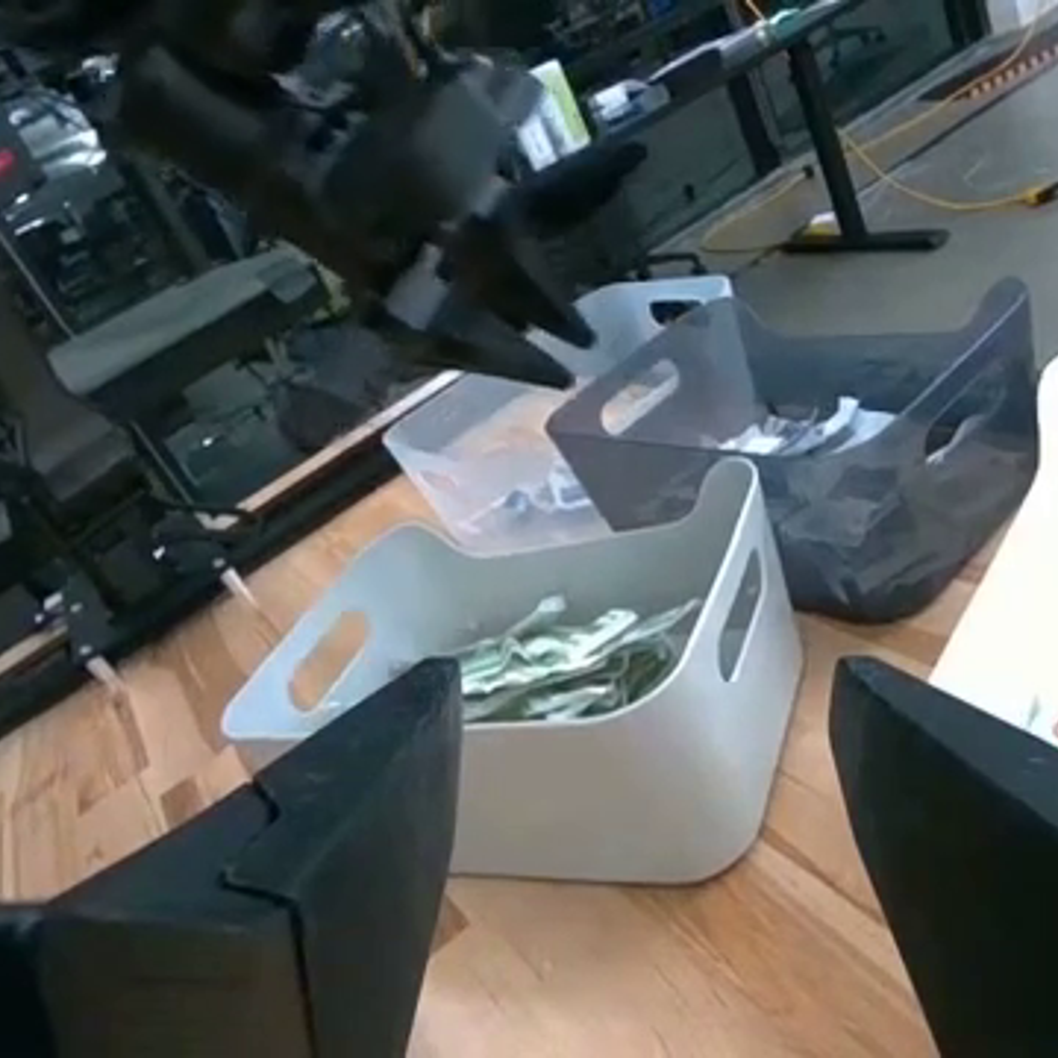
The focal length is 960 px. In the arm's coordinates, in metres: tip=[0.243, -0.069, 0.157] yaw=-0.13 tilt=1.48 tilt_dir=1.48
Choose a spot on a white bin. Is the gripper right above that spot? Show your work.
White bin: at (606, 797)
Where the gripper would land: below the picture
Gap right in the picture ~ -0.059 m
Gap up in the picture ~ 0.135 m
Picture right, in the arm's axes = (cos(yaw), sin(yaw)) = (cos(-0.13), sin(-0.13)) = (0.992, -0.130)
Picture up, in the arm's axes = (-sin(yaw), cos(yaw)) = (0.130, 0.992)
Move = gap right * picture right + gap up * picture up = -0.059 * (0.992, -0.130) + 0.135 * (0.130, 0.992) = (-0.041, 0.142) m
Goal = tip + move = (0.243, -0.069) + (-0.041, 0.142) = (0.202, 0.073) m
Distance to move = sqrt((-0.041)**2 + 0.142**2) = 0.148 m
Lined up (within 0.02 m)? 0.148 >= 0.02, so no
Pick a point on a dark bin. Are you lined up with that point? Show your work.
Dark bin: at (889, 509)
Where the gripper would land: below the picture
Gap right in the picture ~ 0.063 m
Gap up in the picture ~ 0.249 m
Picture right, in the arm's axes = (cos(yaw), sin(yaw)) = (cos(-0.13), sin(-0.13)) = (0.992, -0.130)
Picture up, in the arm's axes = (-sin(yaw), cos(yaw)) = (0.130, 0.992)
Move = gap right * picture right + gap up * picture up = 0.063 * (0.992, -0.130) + 0.249 * (0.130, 0.992) = (0.095, 0.239) m
Goal = tip + move = (0.243, -0.069) + (0.095, 0.239) = (0.338, 0.170) m
Distance to move = sqrt(0.095**2 + 0.239**2) = 0.257 m
Lined up (within 0.02 m)? 0.257 >= 0.02, so no
